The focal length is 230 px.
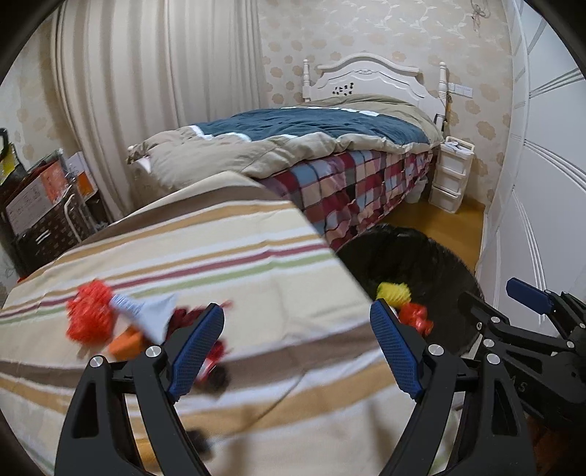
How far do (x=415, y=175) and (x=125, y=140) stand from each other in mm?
2160

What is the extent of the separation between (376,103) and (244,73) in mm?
1372

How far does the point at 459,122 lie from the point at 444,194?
2.293ft

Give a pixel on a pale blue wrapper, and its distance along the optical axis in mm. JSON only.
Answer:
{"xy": [147, 311], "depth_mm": 148}

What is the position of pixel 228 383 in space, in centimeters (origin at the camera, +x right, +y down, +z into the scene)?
(-5.1, 10.5, 14.4)

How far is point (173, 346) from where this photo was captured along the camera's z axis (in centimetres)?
7.5

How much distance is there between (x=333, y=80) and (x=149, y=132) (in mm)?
1876

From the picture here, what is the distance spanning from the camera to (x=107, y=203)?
1.332 meters

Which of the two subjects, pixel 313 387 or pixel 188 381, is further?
pixel 313 387

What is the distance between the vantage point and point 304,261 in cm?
24.7

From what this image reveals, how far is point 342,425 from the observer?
11.5 centimetres

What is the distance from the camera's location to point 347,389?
0.448ft

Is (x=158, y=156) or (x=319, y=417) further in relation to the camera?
(x=158, y=156)

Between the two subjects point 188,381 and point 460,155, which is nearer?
point 188,381

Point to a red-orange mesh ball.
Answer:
(90, 317)

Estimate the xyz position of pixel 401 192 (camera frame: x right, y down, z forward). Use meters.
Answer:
(0.574, -0.288, 1.085)

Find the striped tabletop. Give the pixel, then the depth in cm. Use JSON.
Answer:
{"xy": [227, 256], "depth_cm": 26.1}

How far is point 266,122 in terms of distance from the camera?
100.4cm

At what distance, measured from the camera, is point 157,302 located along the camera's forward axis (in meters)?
0.155

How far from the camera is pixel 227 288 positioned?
8.77 inches
